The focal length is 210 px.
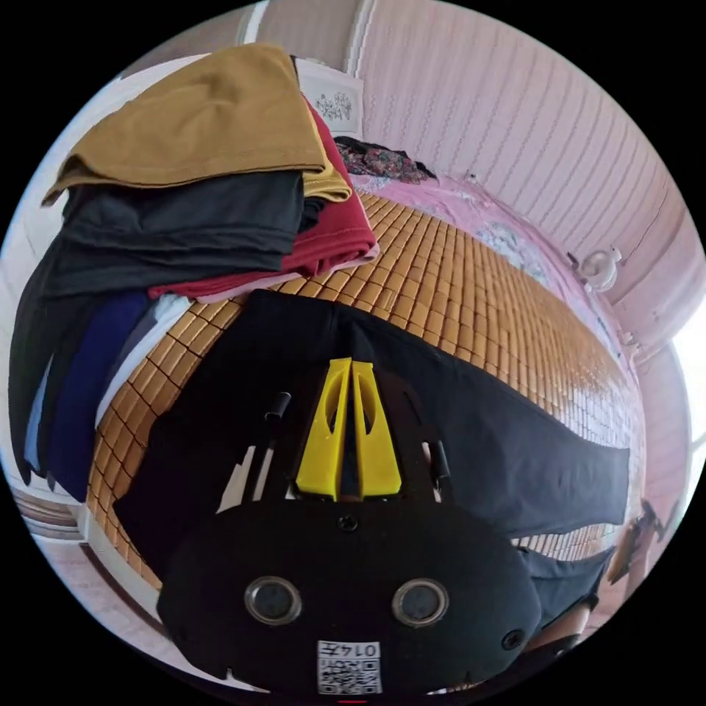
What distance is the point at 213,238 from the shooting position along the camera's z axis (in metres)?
0.117

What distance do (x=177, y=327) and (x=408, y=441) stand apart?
10.74 inches

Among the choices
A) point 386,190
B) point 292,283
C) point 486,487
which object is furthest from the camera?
point 386,190

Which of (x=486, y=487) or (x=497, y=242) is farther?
(x=497, y=242)

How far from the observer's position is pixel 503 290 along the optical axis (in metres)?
0.343

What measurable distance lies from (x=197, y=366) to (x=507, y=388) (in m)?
0.359

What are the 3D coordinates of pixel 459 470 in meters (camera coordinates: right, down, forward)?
(0.098, 0.106, 0.168)

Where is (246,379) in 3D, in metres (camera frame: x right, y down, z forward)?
(-0.103, 0.019, 0.176)

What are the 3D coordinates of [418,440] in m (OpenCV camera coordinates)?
(0.024, 0.031, 0.075)

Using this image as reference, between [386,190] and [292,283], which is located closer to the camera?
[292,283]

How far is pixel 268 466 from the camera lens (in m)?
0.063

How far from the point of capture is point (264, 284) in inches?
9.02

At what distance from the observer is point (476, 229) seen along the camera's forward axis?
1.599 ft

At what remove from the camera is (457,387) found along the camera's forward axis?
0.207 m

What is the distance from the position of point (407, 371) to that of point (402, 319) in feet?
0.241

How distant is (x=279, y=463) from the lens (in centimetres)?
6.4

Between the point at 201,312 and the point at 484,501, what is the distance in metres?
0.377

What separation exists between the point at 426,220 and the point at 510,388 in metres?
0.418

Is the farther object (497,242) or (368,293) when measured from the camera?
(497,242)

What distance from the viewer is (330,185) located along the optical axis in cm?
17.0

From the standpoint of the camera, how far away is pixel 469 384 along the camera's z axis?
0.695 feet

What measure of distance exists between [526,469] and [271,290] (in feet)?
1.232

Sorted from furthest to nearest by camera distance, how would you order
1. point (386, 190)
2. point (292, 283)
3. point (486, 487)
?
point (386, 190), point (292, 283), point (486, 487)
